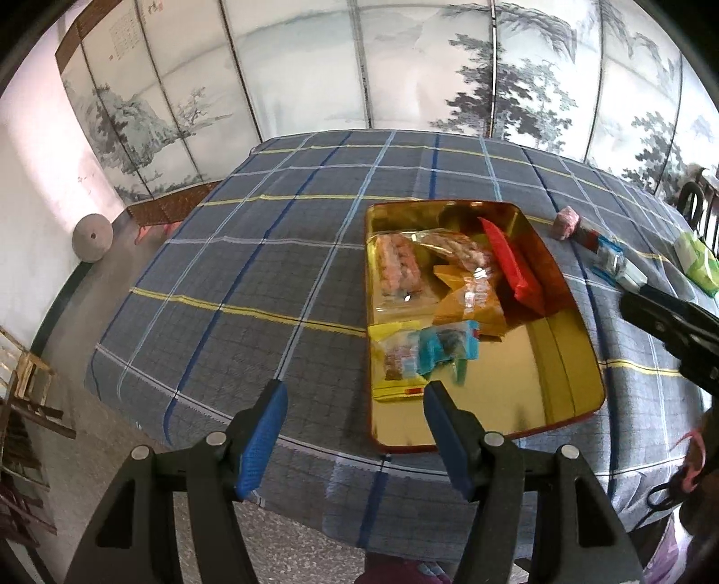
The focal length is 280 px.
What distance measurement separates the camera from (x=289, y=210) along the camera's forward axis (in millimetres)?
383

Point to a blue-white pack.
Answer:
[611,261]

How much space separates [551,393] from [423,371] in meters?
0.120

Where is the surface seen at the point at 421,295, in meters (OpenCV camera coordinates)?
(0.063, -0.014, 0.254)

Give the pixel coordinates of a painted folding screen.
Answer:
(405, 68)

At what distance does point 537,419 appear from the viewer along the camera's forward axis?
0.176m

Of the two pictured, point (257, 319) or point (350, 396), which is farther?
point (257, 319)

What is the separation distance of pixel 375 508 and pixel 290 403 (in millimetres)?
108

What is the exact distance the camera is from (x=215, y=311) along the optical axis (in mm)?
285

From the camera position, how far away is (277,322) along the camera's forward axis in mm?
264

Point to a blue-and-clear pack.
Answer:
(431,350)

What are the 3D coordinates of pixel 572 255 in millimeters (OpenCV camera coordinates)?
(281, -71, 269)

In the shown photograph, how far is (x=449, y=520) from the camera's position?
0.471 ft

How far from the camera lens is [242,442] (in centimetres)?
7.2

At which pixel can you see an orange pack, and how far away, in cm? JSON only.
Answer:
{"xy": [467, 301], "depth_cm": 21.5}

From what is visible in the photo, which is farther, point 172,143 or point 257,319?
point 172,143

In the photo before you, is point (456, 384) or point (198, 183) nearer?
point (456, 384)

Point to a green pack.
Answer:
(695, 263)

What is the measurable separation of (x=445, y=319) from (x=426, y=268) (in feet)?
0.210

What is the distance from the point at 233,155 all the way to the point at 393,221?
1.265 meters

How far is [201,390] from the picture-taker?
22.8 centimetres

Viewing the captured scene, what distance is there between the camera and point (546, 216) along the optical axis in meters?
0.318

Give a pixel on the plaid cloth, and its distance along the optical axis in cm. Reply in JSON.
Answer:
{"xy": [269, 278], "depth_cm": 30.2}
